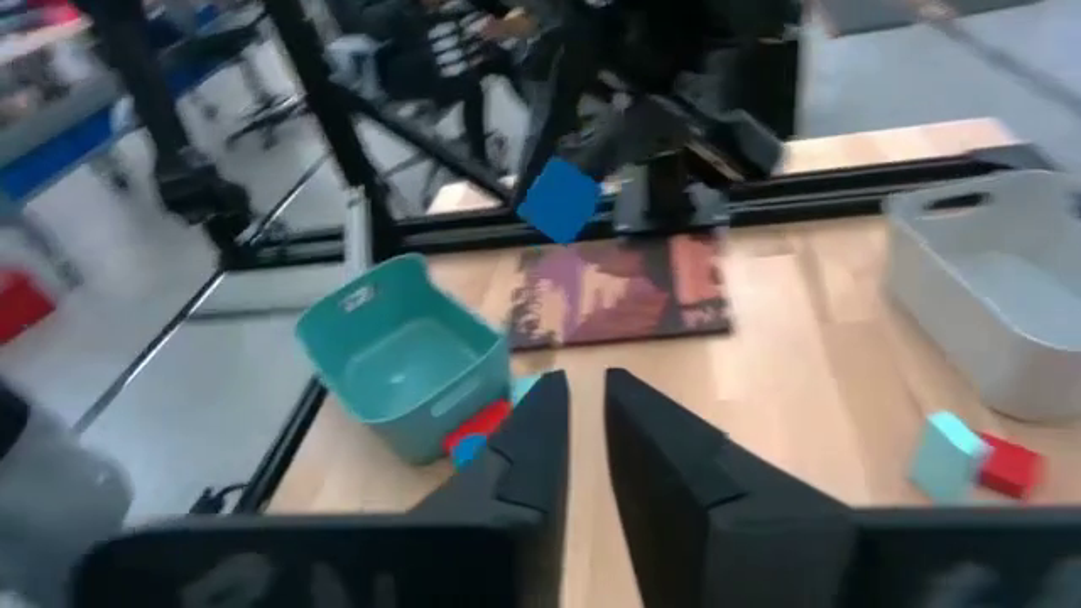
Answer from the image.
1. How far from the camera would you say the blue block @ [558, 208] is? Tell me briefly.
Around 23.9 centimeters.
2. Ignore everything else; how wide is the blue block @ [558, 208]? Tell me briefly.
Best guess: 3.0 centimeters.
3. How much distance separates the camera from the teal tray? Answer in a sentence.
The depth is 55.7 centimeters.
